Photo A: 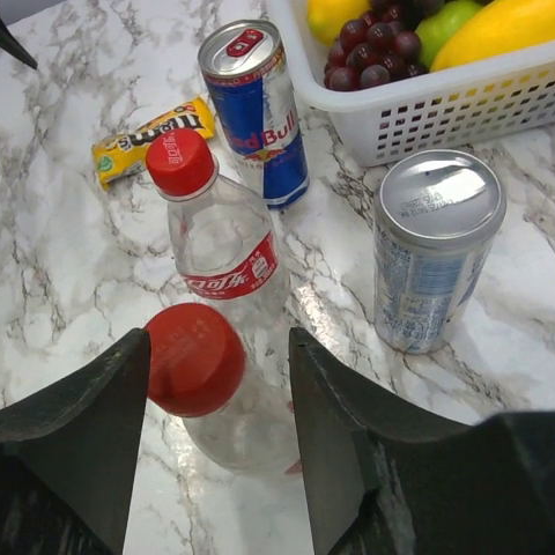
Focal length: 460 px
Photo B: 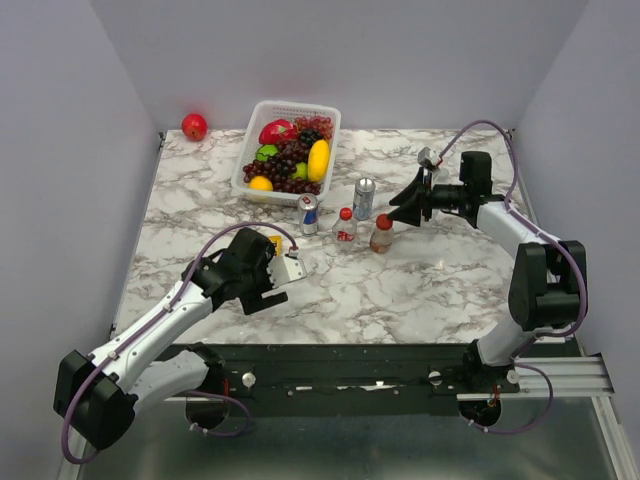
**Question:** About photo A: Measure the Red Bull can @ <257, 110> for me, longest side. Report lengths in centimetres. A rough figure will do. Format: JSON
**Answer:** {"estimate_cm": 14}

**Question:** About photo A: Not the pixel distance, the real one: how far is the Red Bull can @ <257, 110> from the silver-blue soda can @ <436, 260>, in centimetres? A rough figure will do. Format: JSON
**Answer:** {"estimate_cm": 15}

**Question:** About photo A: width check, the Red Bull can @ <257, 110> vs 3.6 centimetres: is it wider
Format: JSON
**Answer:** {"estimate": true}

